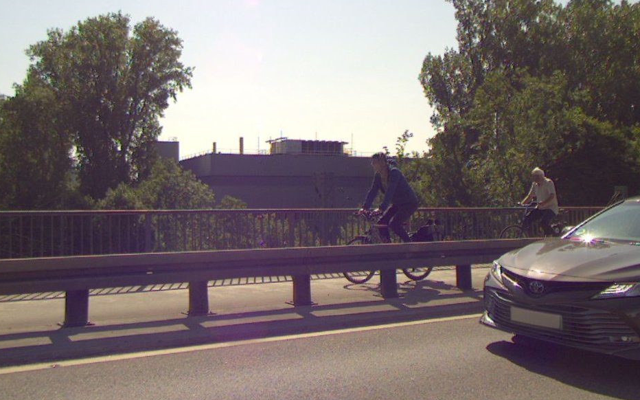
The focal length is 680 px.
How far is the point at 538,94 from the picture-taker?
51.7 m

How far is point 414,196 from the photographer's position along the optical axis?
10313mm

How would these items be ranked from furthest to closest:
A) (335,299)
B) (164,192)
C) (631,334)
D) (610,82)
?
(610,82), (164,192), (335,299), (631,334)

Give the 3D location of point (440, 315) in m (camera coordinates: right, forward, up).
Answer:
(1.37, 8.00, -1.28)

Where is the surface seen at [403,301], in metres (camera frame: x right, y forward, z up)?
(0.99, 8.35, -1.18)

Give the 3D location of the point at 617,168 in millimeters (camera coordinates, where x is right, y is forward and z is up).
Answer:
(22266, 53093, 2298)

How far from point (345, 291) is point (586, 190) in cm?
4988

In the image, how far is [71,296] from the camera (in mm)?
6429

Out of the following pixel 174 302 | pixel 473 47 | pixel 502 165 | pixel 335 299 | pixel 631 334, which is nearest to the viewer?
pixel 631 334

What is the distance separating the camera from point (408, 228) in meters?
10.2

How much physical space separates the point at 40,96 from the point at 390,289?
76.4 meters

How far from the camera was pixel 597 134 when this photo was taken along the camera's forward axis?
54.3 metres

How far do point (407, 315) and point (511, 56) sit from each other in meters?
70.0

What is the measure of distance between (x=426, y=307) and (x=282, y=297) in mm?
1764

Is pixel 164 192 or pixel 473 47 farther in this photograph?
pixel 473 47

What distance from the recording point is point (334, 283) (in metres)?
10.00

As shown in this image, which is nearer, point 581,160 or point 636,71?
point 581,160

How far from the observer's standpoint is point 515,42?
72.1 m

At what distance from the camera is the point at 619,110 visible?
212ft

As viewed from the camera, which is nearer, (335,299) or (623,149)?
(335,299)

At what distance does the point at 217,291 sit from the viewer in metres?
9.07

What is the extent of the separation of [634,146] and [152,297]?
175 feet

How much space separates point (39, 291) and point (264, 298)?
3104 millimetres
